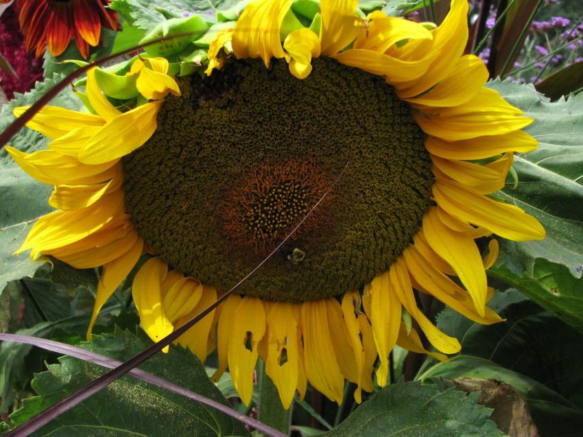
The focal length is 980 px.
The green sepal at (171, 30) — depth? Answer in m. 0.603 m
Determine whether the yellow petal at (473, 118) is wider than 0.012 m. yes
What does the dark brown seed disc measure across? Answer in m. 0.211 m
